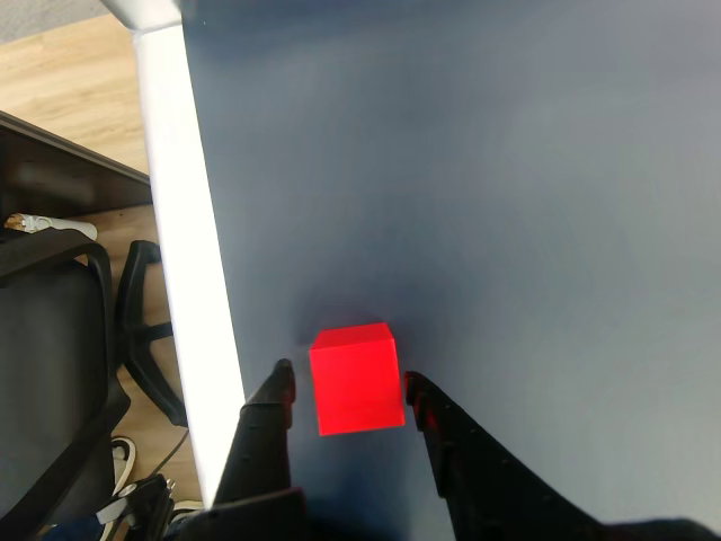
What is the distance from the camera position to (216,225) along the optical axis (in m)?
0.157

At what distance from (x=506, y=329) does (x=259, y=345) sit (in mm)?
142

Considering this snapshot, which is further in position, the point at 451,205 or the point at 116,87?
the point at 116,87

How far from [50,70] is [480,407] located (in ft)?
4.790

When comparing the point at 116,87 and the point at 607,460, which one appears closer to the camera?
the point at 607,460

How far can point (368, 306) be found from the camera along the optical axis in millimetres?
158

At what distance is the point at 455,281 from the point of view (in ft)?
0.514

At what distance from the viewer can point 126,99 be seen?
0.867 metres

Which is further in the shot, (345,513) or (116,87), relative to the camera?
(116,87)

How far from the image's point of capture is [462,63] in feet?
0.488

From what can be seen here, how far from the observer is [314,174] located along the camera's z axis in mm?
155

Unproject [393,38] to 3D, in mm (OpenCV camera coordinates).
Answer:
(22, -126, 149)

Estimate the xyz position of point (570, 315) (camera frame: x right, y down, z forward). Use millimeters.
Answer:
(124, 25, 157)

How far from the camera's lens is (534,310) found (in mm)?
157

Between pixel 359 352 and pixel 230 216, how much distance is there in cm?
10.5

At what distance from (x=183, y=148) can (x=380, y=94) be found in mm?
113

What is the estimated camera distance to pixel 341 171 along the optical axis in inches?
6.08
